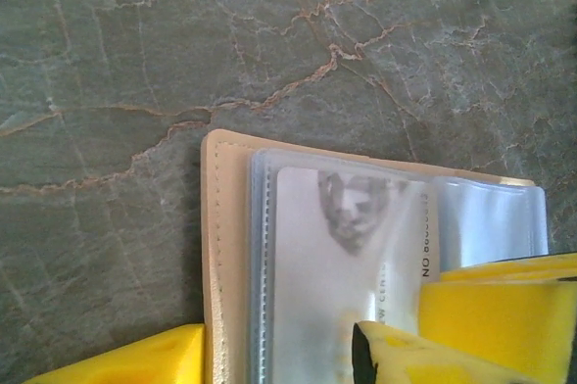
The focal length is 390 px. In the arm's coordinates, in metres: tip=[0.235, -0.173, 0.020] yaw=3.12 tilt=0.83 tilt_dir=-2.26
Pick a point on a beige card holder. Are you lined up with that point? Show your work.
Beige card holder: at (225, 150)
Spot straight below the gripper: (278, 341)
Error right in the image ≈ -0.012 m
Error up in the image ≈ 0.049 m
Image right, in the arm's axes = (cos(yaw), sin(yaw)) = (cos(3.12), sin(3.12)) = (-1.000, 0.022)
Image up, in the arm's axes = (-sin(yaw), cos(yaw)) = (-0.022, -1.000)
Move = error right * image right + error up * image up = -0.012 * (-1.000, 0.022) + 0.049 * (-0.022, -1.000) = (0.011, -0.049) m
New position = tip + move = (0.235, -0.173) + (0.011, -0.049) = (0.246, -0.222) m
Distance to move = sqrt(0.011^2 + (-0.049)^2) = 0.050 m
Lined up (within 0.02 m)? 0.050 >= 0.02, so no
